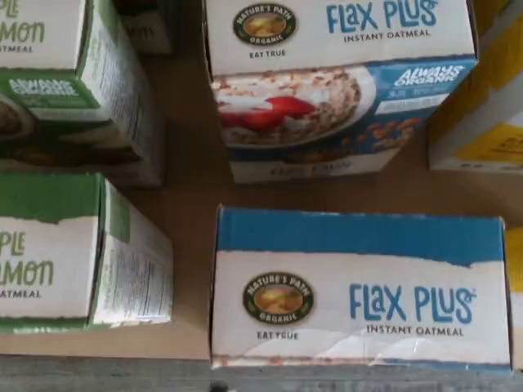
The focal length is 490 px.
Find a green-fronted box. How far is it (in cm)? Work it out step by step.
Position in the image: (86, 263)
Edge pixels: (86, 175), (86, 327)
Apparent span = 327 - 175 = 152 px
Real span ≈ 6.4 cm
Depth = focal length · real span / apparent span = 490 · 6.4 / 152 = 20.6 cm
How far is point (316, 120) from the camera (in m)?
0.277
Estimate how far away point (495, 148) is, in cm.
35.1
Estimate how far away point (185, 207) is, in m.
0.413
